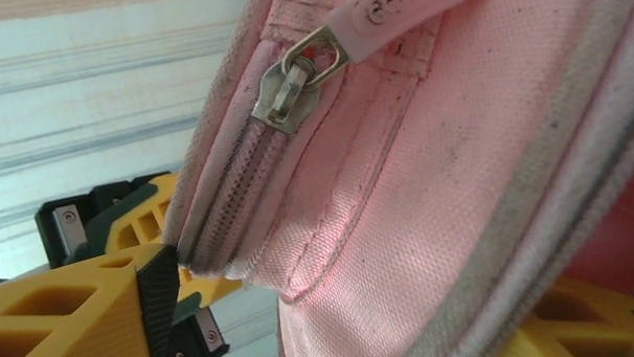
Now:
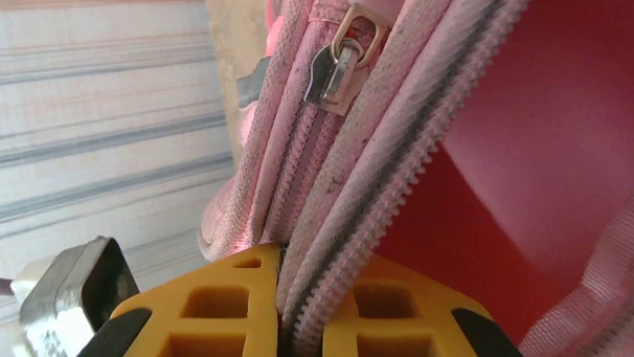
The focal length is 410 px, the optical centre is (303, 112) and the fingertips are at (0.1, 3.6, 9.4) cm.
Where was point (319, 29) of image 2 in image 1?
[272, 48]
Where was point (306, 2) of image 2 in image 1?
[256, 18]
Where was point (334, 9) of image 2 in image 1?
[288, 29]
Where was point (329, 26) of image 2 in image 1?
[282, 45]
